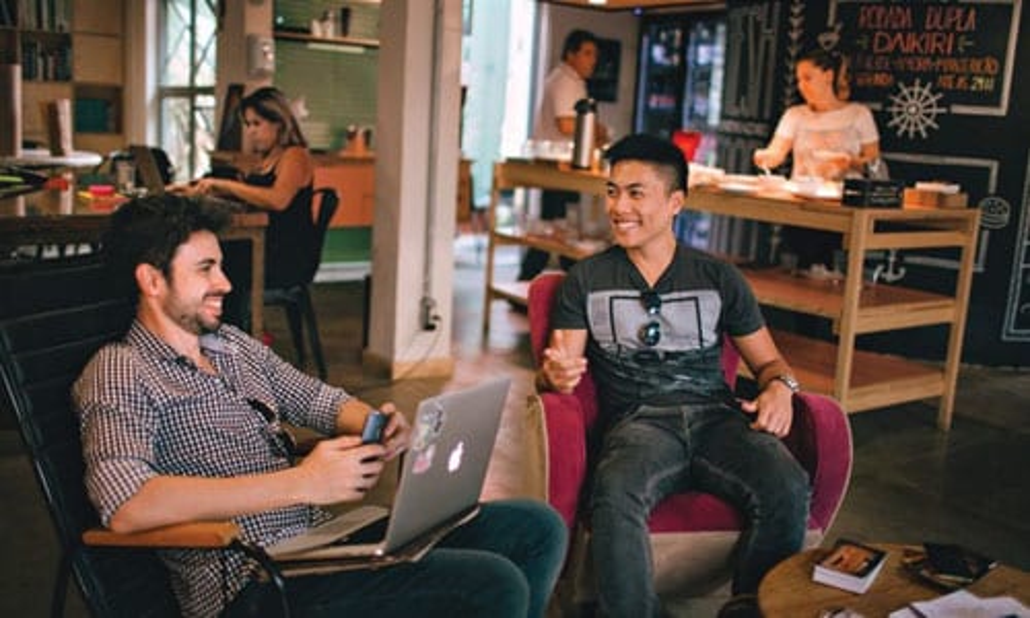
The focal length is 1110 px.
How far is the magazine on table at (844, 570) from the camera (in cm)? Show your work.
Edge pixels: (817, 560), (876, 577)
Actual span ≈ 11.9 cm
Span in pixels = √((876 - 817)² + (577 - 560)²) = 61 px
Distance from the camera = focal length × actual span / span in pixels = 1110 × 11.9 / 61 = 216.5 cm
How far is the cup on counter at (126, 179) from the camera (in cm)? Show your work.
Edge pixels: (125, 159), (125, 194)
Actual span ≈ 15.4 cm
Span in pixels = 194 - 159 = 35 px
Distance from the camera = focal length × actual span / span in pixels = 1110 × 15.4 / 35 = 488.4 cm
